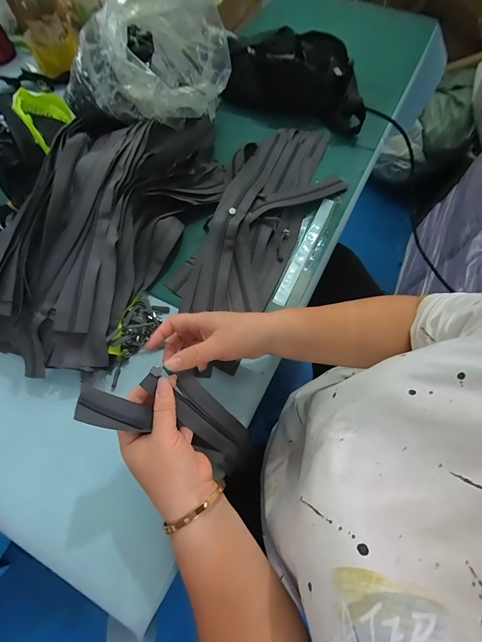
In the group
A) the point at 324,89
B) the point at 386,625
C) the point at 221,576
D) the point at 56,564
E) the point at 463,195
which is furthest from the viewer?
the point at 463,195

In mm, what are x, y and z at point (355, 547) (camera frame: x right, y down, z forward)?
(75, 148, 188)

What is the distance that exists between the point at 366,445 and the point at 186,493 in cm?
15.8

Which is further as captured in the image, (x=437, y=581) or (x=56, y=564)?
(x=56, y=564)

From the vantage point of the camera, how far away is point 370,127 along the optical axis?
52.8cm

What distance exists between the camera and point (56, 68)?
23.56 inches

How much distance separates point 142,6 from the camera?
40.5 cm

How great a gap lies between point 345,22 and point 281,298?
863 millimetres

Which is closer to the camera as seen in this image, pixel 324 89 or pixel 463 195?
pixel 324 89

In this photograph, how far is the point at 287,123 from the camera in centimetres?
54.0

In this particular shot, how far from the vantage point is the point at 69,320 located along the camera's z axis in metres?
0.364

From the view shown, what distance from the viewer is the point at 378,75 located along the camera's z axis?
95.5 cm

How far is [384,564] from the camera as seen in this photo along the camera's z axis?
176 mm

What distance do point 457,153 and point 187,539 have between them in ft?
5.087

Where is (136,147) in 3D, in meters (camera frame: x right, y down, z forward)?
(-0.153, -0.253, 0.420)

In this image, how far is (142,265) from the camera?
42.0cm

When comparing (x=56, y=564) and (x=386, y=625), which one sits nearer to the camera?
(x=386, y=625)

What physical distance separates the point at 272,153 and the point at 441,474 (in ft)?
1.724

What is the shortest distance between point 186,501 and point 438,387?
22.5cm

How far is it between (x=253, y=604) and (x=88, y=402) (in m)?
0.225

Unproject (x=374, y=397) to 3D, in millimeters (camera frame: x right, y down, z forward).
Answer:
(115, 66, 247)

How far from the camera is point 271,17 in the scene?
27.72 inches

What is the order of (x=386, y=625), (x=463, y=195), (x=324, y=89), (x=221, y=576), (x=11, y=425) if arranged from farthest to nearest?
(x=463, y=195)
(x=324, y=89)
(x=11, y=425)
(x=221, y=576)
(x=386, y=625)
